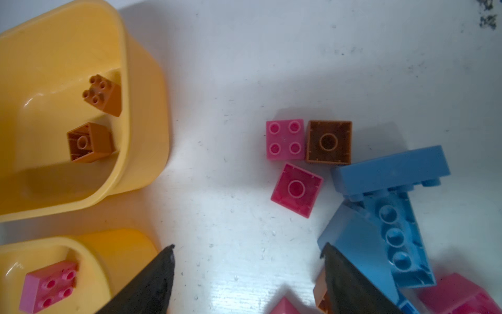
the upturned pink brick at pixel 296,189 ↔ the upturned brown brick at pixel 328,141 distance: 45 mm
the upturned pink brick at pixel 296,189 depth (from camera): 142 mm
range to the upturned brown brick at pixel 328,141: 144 mm
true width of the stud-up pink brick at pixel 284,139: 33 mm
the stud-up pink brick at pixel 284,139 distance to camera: 149 mm
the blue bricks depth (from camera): 135 mm
